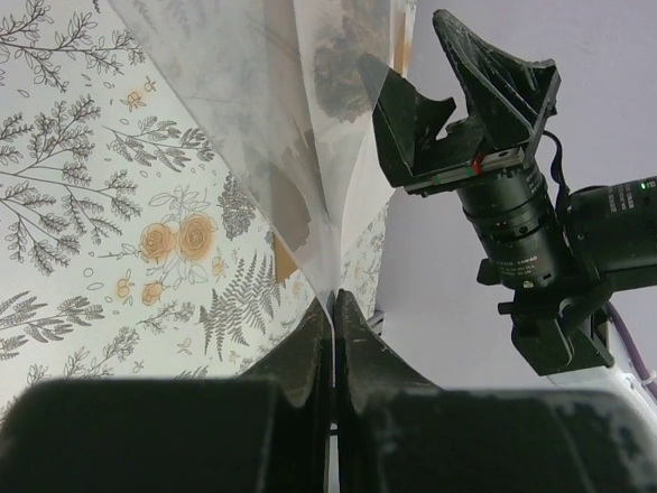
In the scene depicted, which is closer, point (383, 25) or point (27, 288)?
point (27, 288)

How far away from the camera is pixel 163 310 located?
0.34 metres

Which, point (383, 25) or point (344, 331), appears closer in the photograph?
point (344, 331)

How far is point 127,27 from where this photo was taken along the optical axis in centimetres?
27.2

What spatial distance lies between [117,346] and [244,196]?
0.558 feet

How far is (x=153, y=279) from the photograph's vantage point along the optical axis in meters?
0.33

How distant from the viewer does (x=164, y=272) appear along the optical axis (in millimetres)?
338

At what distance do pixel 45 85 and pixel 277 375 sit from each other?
24.1cm

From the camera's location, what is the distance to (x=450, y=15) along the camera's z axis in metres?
0.22

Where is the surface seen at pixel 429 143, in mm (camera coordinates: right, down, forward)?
(69, -70, 296)

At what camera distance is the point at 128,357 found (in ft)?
1.05

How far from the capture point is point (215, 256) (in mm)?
388

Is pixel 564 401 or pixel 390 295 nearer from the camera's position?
pixel 564 401

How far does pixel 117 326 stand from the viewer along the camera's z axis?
0.31 metres

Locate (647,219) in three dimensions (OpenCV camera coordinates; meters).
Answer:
(0.201, -0.017, 0.269)

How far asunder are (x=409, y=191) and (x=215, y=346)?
23.7 cm

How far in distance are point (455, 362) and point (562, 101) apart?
505 mm
